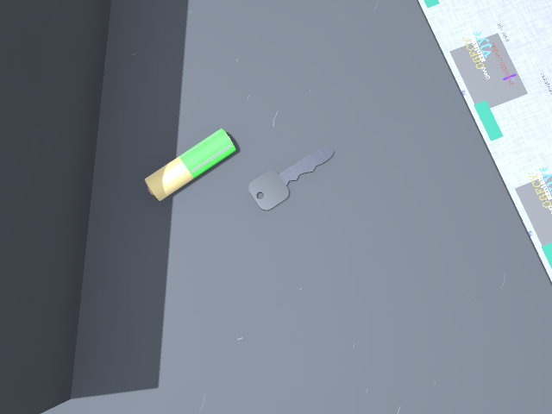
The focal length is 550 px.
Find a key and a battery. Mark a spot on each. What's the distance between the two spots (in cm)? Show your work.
Key: at (279, 182), depth ≈ 30.1 cm
Battery: at (190, 165), depth ≈ 29.1 cm
Difference in the image plane ≈ 4.8 cm
Depth difference = 30.1 − 29.1 = 1.0 cm
Total distance = √(difference in the image plane² + depth difference²) = √(4.8² + 1.0²) = 4.9 cm
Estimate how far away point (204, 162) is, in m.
0.29
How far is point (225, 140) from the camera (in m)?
0.29
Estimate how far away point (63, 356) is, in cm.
27.4
